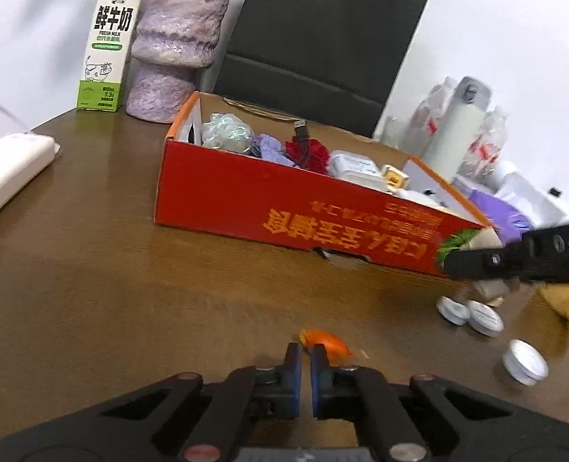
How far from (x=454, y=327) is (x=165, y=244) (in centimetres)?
25.0

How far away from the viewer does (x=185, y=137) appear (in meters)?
0.308

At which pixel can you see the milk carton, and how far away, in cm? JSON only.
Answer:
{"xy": [111, 44], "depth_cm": 45.1}

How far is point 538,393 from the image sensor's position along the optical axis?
8.75 inches

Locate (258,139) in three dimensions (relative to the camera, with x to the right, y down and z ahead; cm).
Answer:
(-3.2, -11.3, 42.4)

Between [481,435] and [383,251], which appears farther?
[383,251]

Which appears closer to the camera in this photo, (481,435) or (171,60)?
(481,435)

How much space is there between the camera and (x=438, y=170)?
557mm

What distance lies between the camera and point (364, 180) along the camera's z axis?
41.9cm

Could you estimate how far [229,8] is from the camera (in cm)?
50.2

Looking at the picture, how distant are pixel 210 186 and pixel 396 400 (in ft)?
0.700

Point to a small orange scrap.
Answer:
(326, 340)

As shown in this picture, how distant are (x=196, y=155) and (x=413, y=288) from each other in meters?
0.220

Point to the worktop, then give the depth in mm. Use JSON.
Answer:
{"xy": [75, 279], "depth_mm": 194}

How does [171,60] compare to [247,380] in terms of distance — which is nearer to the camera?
[247,380]

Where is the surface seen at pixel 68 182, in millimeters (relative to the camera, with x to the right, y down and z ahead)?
(-205, -50, 287)

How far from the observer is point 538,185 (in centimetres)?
71.5

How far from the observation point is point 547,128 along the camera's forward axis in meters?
0.637

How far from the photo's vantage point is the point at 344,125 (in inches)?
20.76

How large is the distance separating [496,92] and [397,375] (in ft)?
2.195
